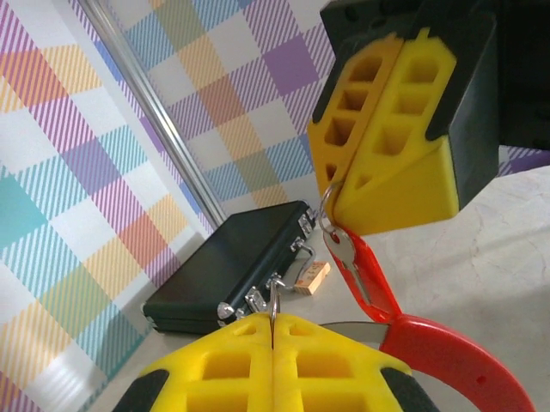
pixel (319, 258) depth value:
56.9 centimetres.
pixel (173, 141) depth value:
79.7 centimetres.
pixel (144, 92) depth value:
75.8 centimetres.
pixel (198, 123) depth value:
78.2 centimetres.
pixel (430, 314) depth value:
36.9 centimetres.
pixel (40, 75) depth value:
59.5 centimetres.
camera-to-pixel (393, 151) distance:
10.5 centimetres.
